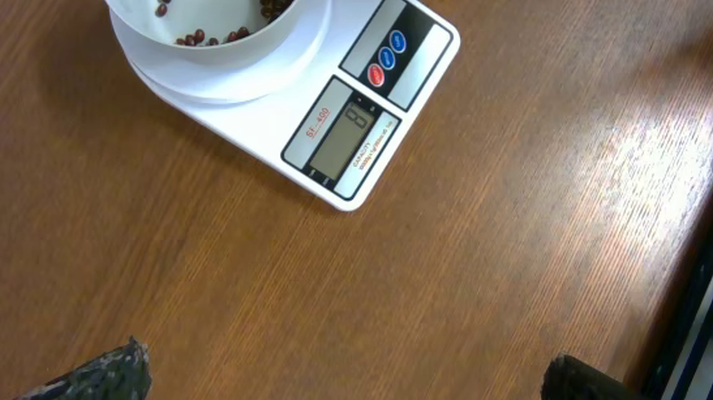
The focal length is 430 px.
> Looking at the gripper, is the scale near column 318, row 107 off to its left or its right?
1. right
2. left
2. left
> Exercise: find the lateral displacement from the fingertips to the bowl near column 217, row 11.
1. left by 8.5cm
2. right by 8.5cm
1. left by 8.5cm
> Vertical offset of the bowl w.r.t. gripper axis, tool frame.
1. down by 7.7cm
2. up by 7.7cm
2. up by 7.7cm
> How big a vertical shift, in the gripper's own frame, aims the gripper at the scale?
up by 1.9cm
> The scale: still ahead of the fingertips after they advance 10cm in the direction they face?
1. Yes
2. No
1. Yes
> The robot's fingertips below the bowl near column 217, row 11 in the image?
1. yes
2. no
1. yes
